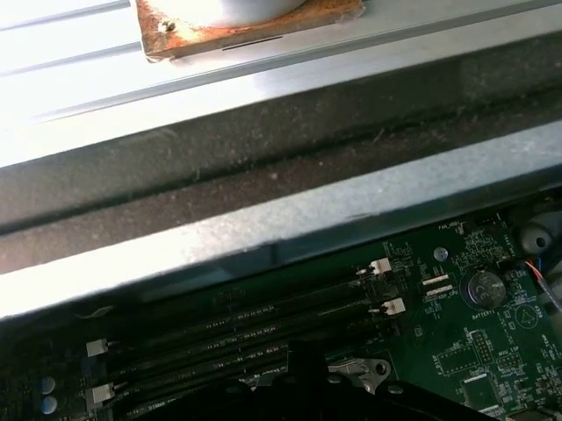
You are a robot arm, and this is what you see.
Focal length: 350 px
### Depth estimate for the surface at 426,295, please.
A: 9.8 cm
B: 18.7 cm
B

### Is it the surface at 508,344 or the surface at 14,147 that's farther from the camera?
A: the surface at 508,344
B: the surface at 14,147
B

### Give me the direct distance from the surface at 426,295 to the surface at 463,223.
A: 4.7 cm
B: 2.8 cm
C: 7.9 cm
A

### i need the depth for the surface at 488,241
A: 40.9 cm
B: 19.6 cm
B

### How much distance separates the camera from the surface at 363,284?
A: 54.3 cm
B: 18.5 cm
C: 26.5 cm
D: 37.9 cm
B

### What's the spatial distance between the surface at 488,241 and the surface at 363,284?
A: 19.2 cm
B: 7.8 cm
C: 12.2 cm
B

